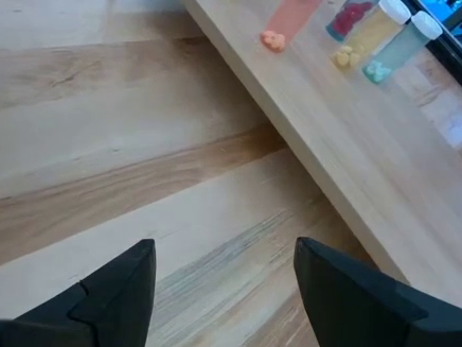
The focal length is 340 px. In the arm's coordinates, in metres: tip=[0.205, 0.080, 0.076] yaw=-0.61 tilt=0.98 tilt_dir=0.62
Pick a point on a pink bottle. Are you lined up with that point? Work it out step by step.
Pink bottle: pixel (283, 19)
Spot straight below the gripper: (134, 313)
Error right in the image ≈ 0.076 m
Error up in the image ≈ 0.212 m
Image right, in the arm's axes = (cos(yaw), sin(yaw)) = (cos(-0.61), sin(-0.61)) = (0.820, -0.573)
Image up, in the arm's axes = (-sin(yaw), cos(yaw)) = (0.573, 0.820)
Move = error right × image right + error up × image up = 0.076 × (0.820, -0.573) + 0.212 × (0.573, 0.820) = (0.184, 0.130) m
Goal = tip + move = (0.205, 0.080) + (0.184, 0.130) = (0.389, 0.210) m
Distance to move = √(0.184² + 0.130²) = 0.225 m
Lined up (within 0.02 m)? 0.225 ≥ 0.02, so no
